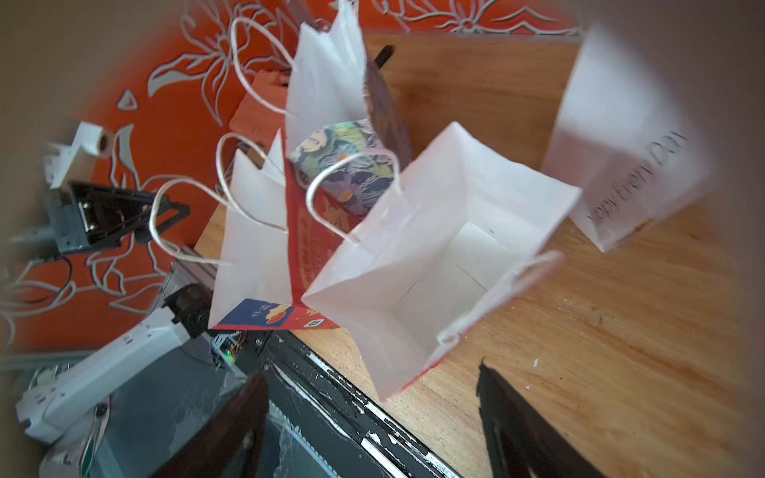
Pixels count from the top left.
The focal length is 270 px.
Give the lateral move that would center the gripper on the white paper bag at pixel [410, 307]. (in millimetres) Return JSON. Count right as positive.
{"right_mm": 61}
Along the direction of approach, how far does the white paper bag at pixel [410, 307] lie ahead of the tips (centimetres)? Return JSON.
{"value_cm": 31.0}
